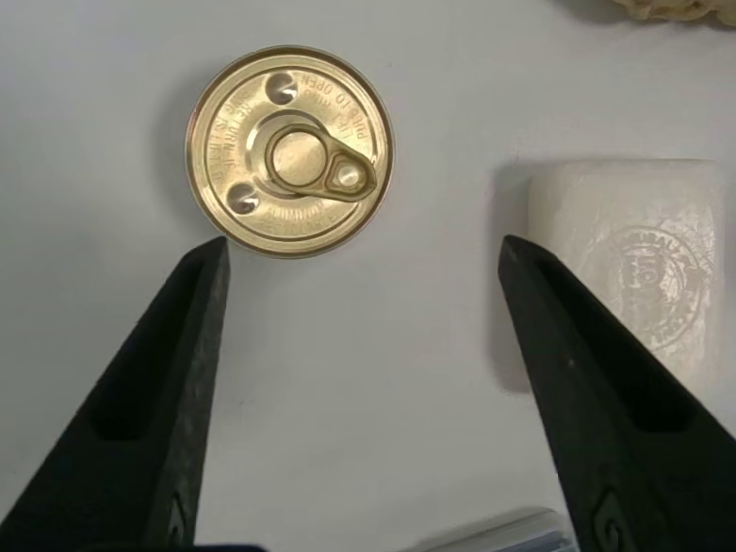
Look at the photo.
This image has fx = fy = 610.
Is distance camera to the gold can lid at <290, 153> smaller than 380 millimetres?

yes

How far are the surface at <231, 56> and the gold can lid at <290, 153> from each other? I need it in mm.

59 millimetres

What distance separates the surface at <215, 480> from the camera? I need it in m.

0.235 metres

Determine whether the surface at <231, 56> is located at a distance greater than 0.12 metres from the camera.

yes

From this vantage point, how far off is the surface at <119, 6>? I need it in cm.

22.1 centimetres

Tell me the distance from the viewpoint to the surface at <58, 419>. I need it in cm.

23.2 centimetres

